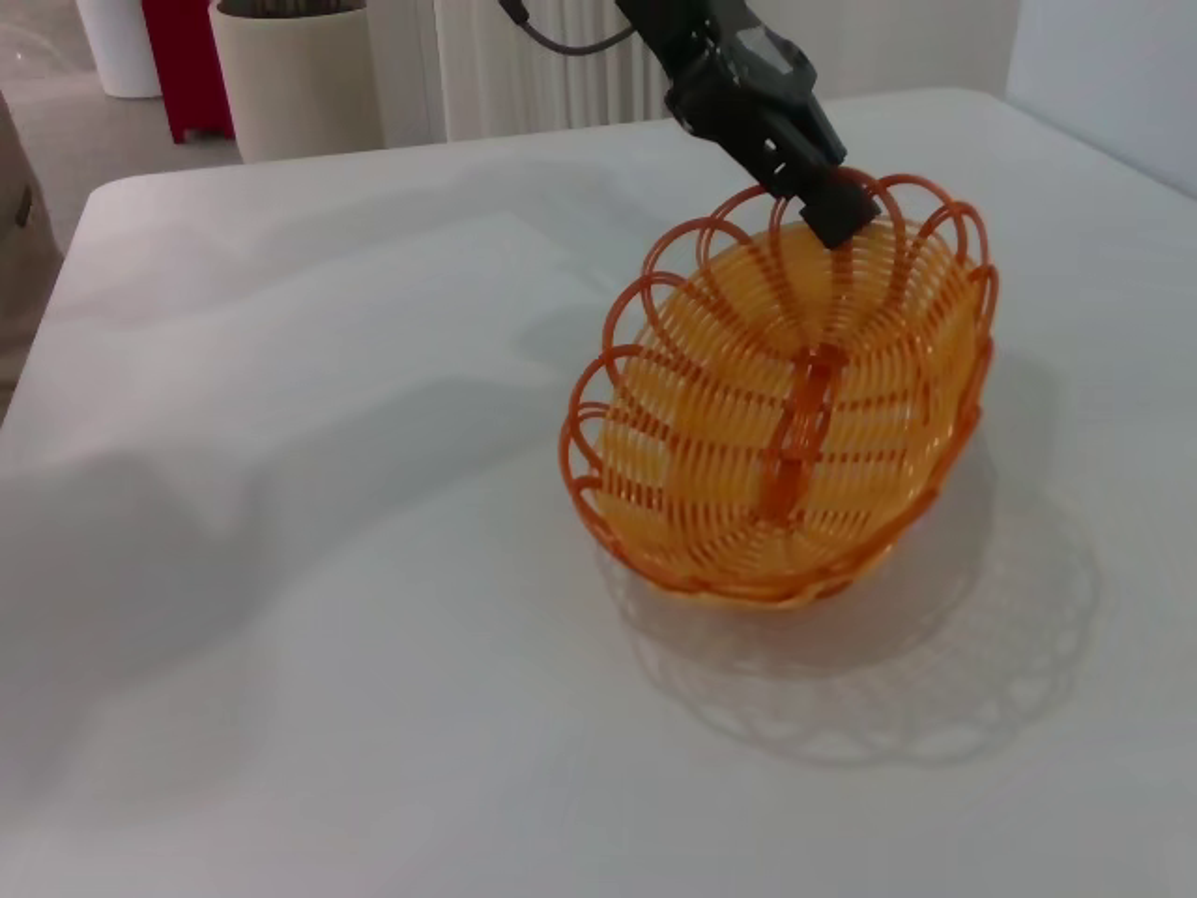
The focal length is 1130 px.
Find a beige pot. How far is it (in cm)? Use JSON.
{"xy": [302, 64], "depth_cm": 187.8}
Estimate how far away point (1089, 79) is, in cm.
69.0
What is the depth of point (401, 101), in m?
2.082
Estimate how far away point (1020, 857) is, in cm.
26.4
